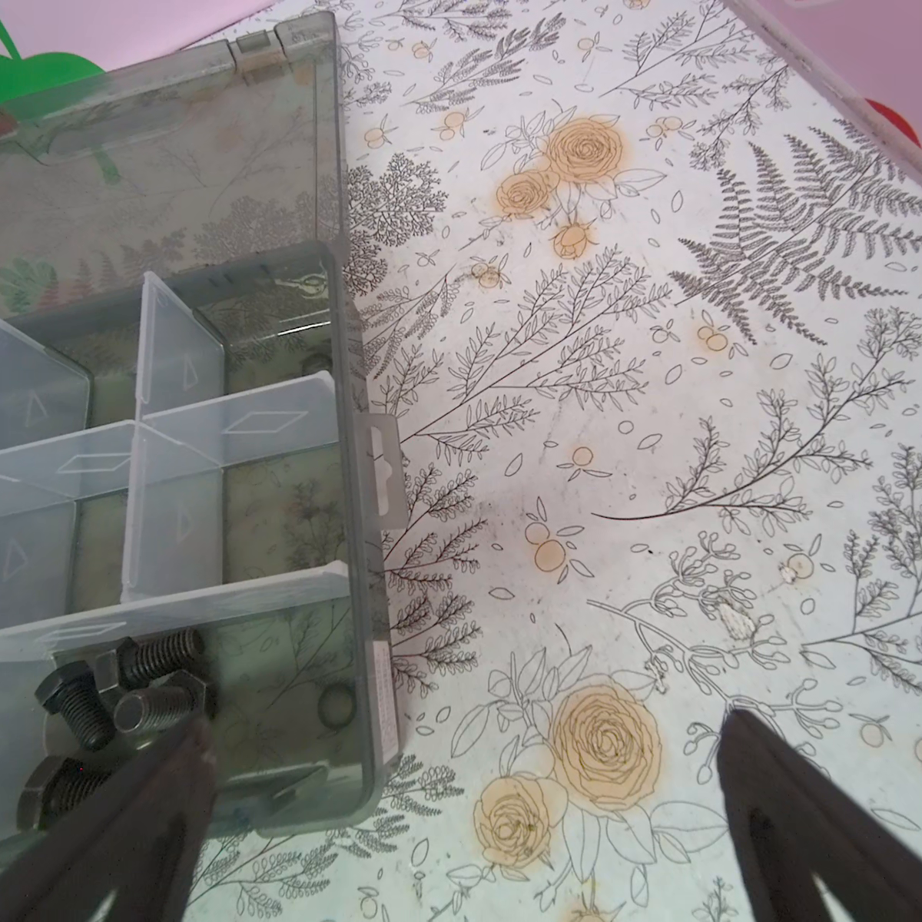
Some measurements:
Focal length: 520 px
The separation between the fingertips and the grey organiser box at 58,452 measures 19.9 centimetres.
